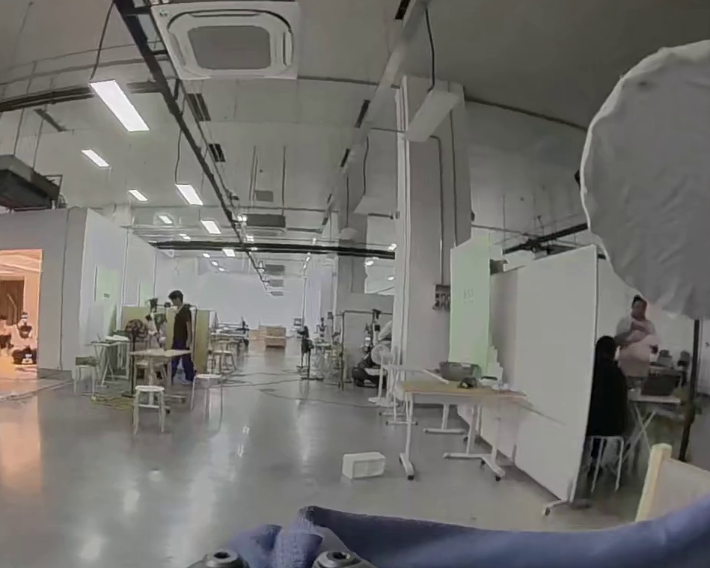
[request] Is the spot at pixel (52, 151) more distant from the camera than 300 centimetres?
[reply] Yes
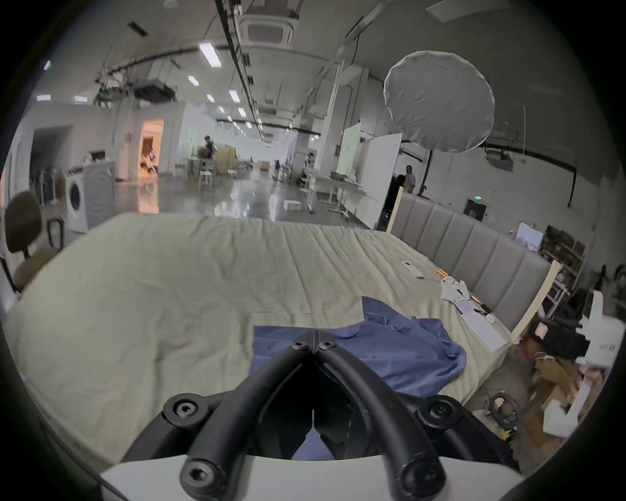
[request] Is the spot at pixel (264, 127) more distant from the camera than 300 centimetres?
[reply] Yes
